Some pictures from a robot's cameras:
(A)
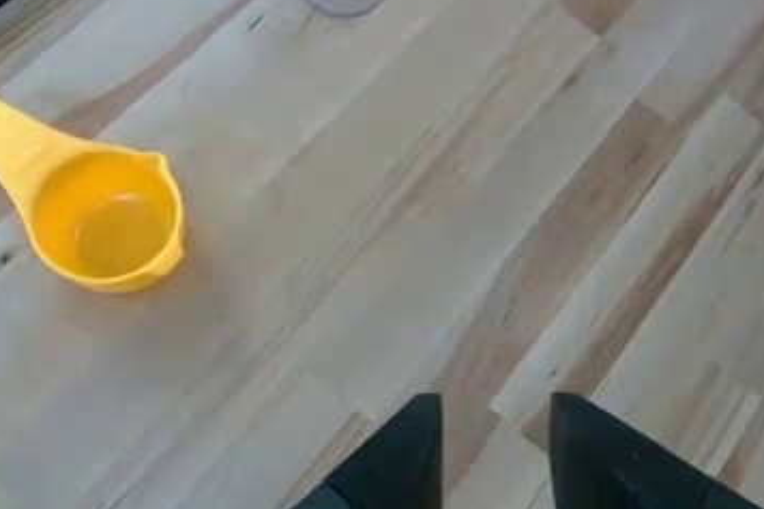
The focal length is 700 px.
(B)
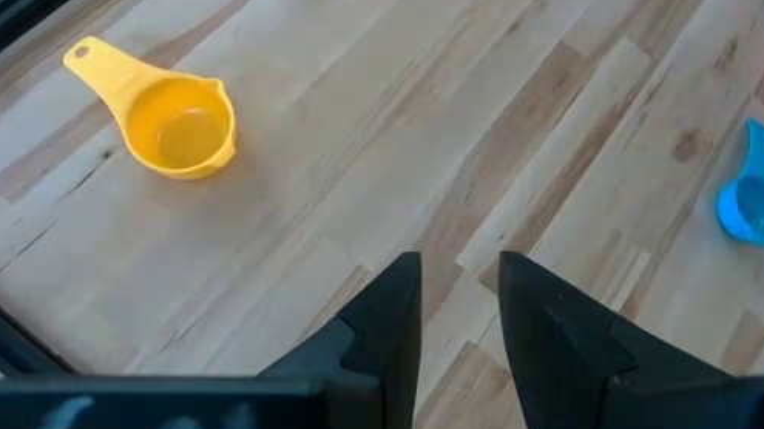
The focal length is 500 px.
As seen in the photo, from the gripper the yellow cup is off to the left.
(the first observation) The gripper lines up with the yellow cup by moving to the left.
